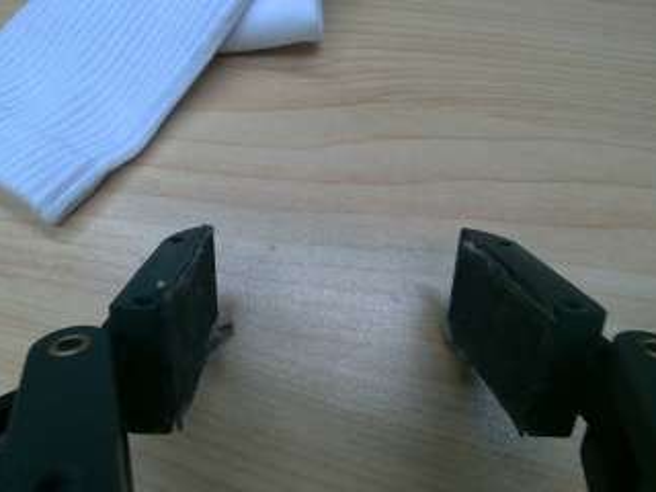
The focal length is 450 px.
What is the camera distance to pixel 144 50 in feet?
0.43

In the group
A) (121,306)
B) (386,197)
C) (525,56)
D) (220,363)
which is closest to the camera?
(121,306)

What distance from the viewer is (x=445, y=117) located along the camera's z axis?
0.460ft

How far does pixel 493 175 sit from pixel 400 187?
27 millimetres

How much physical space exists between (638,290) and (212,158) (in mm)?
116

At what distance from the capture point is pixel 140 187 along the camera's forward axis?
0.396 ft

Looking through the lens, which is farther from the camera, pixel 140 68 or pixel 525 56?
pixel 525 56

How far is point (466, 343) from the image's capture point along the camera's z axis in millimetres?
92

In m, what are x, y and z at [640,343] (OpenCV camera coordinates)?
(0.042, 0.013, 0.063)

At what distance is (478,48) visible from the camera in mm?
158

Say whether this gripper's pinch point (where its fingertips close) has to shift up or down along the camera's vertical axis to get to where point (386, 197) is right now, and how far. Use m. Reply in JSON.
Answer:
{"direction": "up", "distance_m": 0.020}

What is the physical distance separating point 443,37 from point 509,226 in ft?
0.26

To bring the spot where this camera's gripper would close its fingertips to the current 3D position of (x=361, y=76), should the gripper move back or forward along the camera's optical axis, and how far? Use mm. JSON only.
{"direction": "forward", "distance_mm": 35}

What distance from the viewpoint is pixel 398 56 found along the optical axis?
153mm

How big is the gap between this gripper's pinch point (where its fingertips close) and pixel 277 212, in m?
0.02

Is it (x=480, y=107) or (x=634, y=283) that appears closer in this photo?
(x=634, y=283)

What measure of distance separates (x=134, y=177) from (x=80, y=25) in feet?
0.19

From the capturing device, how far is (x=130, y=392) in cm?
6.3

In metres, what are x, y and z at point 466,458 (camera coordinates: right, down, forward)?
(0.028, 0.043, 0.092)

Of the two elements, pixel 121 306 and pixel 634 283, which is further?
pixel 634 283

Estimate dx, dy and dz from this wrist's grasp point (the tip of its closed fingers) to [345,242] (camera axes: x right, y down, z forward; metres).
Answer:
(0.003, -0.007, 0.003)

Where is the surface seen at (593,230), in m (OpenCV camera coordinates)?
(0.070, -0.004, 0.122)

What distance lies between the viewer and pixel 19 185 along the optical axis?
0.11 meters

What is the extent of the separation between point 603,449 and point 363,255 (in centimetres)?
6.4

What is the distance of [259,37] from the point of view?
14.1 cm

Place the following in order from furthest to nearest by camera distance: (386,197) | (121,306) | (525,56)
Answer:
(525,56), (386,197), (121,306)

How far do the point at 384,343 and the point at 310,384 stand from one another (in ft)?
0.06
